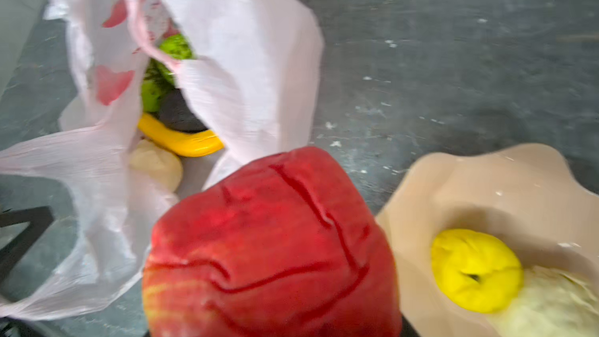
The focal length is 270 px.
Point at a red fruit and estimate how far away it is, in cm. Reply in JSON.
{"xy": [275, 258], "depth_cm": 6.3}
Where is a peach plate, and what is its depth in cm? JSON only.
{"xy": [498, 175], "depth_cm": 26.1}
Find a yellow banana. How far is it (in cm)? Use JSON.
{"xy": [184, 144], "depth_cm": 35.4}
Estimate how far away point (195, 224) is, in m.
0.068
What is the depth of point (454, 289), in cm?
22.9
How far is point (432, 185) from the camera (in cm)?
27.2
